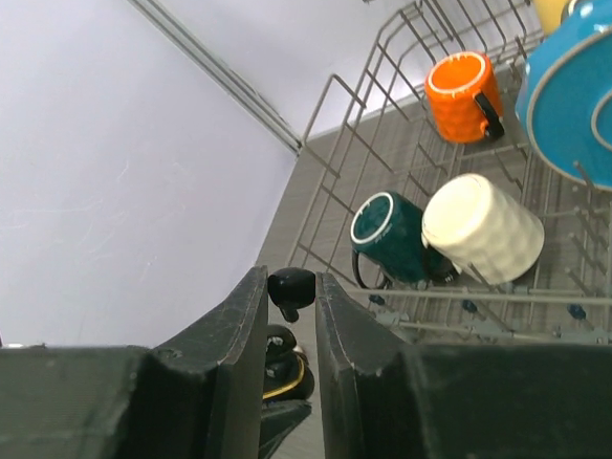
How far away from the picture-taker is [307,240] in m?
0.750

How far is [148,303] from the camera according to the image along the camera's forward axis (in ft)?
2.446

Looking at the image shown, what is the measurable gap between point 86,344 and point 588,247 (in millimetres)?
720

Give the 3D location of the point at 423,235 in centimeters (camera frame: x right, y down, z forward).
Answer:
(12.2, 0.6, 42.7)

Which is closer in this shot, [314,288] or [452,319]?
[314,288]

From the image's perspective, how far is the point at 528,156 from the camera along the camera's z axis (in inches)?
20.15

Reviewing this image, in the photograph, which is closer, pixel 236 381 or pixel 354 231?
pixel 236 381

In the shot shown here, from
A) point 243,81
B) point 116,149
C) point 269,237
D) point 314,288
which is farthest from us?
point 243,81

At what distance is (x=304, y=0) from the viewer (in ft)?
2.276

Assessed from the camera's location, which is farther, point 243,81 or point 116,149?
point 243,81

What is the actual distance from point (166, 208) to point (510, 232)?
2.019ft

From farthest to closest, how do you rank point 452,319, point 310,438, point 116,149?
point 116,149 → point 310,438 → point 452,319

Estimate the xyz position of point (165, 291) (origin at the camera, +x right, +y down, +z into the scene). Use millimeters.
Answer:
(-267, 118, 770)

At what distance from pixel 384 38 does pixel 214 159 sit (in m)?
0.411

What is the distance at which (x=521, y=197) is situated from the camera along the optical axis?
0.490 m

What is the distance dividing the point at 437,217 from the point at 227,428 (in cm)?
38.2

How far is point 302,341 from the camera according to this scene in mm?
623

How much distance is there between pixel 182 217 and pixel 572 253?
0.649 m

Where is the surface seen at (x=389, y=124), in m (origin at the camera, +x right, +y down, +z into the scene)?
(0.154, -0.194, 0.764)

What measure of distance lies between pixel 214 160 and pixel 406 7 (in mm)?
465

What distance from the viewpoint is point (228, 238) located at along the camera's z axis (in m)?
0.880

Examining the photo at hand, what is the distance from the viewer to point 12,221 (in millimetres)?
612

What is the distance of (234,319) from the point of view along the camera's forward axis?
0.321 ft
